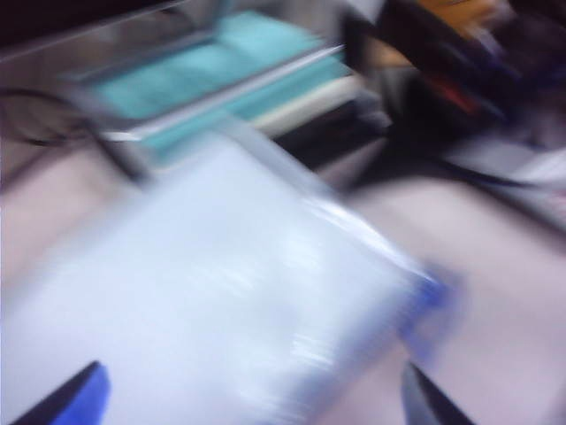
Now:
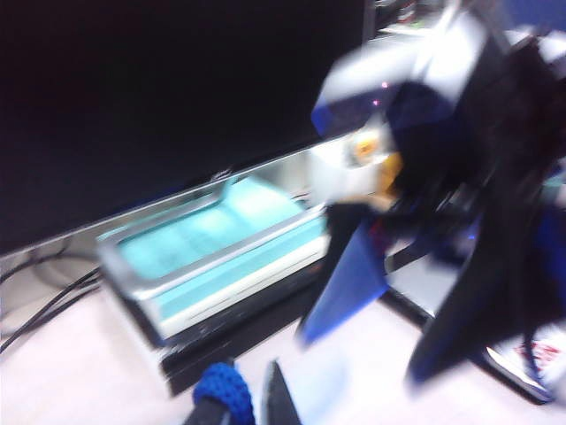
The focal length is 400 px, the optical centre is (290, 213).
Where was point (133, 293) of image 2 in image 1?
[117, 134]
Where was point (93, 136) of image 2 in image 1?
out of view
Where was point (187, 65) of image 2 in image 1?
out of view
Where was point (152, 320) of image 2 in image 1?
[146, 172]
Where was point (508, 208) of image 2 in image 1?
moved
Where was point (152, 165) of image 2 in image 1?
out of view
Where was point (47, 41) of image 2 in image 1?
out of view
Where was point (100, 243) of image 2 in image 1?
[70, 83]
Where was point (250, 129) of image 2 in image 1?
out of view
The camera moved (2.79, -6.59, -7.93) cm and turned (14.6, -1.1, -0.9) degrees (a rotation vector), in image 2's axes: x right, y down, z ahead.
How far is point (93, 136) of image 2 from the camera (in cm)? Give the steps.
Match in image 1: out of view, so can't triangulate
Depth by eye ≈ 38.4 cm
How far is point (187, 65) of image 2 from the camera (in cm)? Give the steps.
Match in image 1: out of view, so can't triangulate
Depth by eye ≈ 42.2 cm
